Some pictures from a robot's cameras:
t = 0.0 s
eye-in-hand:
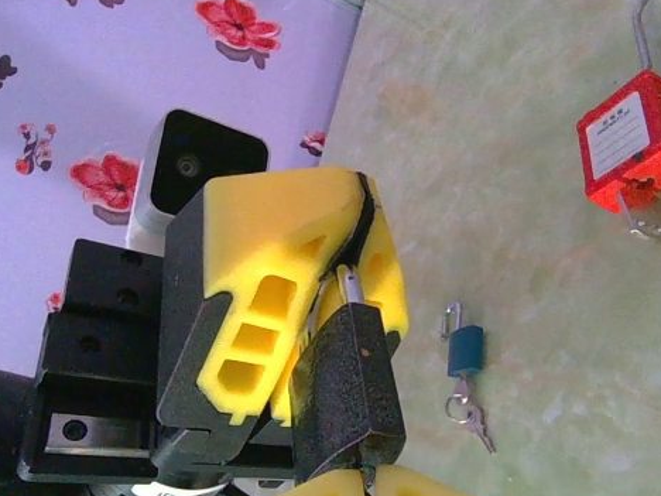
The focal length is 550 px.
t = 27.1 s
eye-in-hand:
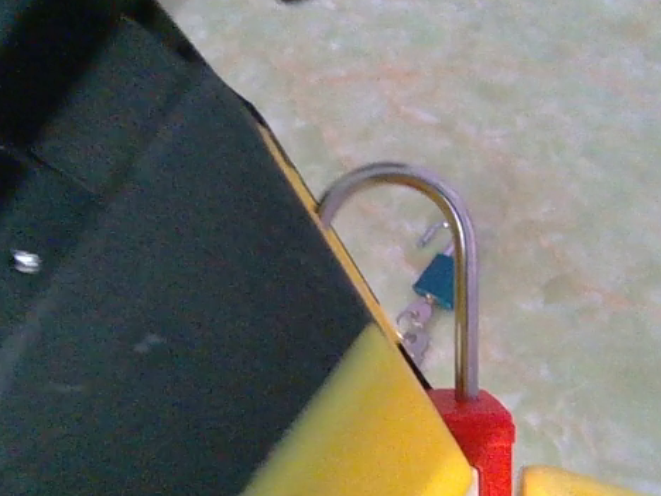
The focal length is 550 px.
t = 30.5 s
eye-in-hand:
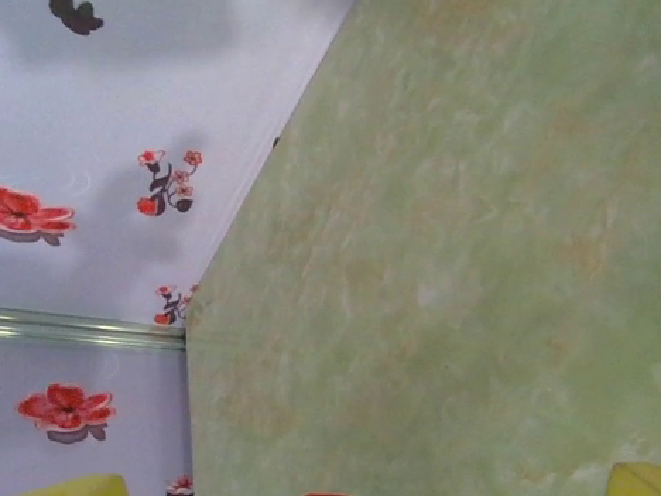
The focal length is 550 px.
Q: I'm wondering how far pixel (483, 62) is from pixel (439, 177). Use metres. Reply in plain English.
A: The straight-line distance between pixel (439, 177) and pixel (483, 62) is 0.08 metres.
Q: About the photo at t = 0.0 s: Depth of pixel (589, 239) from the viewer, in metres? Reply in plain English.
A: Looking through the camera, pixel (589, 239) is about 0.25 metres away.
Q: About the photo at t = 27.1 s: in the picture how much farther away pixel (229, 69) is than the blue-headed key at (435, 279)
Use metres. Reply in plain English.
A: How much farther pixel (229, 69) is than the blue-headed key at (435, 279) from the camera: 0.17 metres.
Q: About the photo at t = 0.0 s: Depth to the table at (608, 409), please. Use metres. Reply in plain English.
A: The depth of the table at (608, 409) is 0.21 metres.
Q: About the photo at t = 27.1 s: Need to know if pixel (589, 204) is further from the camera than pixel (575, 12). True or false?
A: False.
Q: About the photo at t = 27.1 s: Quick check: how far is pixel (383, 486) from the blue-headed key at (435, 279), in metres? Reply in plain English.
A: The direct distance between pixel (383, 486) and the blue-headed key at (435, 279) works out to 0.23 metres.
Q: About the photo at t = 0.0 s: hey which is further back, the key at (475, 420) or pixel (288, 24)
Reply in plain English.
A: Measured from the camera, the farther of the key at (475, 420) and pixel (288, 24) is pixel (288, 24).
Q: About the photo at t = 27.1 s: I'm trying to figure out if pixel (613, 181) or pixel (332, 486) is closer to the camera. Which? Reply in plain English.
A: Between pixel (613, 181) and pixel (332, 486), the lens is nearest to pixel (332, 486).
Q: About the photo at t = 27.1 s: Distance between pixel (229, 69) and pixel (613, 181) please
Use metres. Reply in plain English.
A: From pixel (229, 69) to pixel (613, 181) it is 0.30 metres.
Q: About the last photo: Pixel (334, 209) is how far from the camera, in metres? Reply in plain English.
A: Measured from the camera, pixel (334, 209) is 0.48 metres away.
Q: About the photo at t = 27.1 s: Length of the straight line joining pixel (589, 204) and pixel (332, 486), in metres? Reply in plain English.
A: The vector from pixel (589, 204) to pixel (332, 486) has a length of 0.28 metres.
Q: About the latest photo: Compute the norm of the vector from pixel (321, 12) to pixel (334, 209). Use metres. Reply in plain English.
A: The 3D distance between pixel (321, 12) and pixel (334, 209) comes to 0.19 metres.
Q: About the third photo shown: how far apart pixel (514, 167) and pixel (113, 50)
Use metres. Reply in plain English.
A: The direct distance between pixel (514, 167) and pixel (113, 50) works out to 0.39 metres.
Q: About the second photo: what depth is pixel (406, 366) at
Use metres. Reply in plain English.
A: The depth of pixel (406, 366) is 0.06 metres.
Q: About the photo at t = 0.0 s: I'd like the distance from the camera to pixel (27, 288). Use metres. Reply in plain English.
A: Pixel (27, 288) lies at roughly 0.67 metres from the camera.
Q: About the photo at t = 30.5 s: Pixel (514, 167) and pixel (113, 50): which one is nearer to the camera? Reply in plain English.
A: Between pixel (514, 167) and pixel (113, 50), the one more in the foreground is pixel (514, 167).
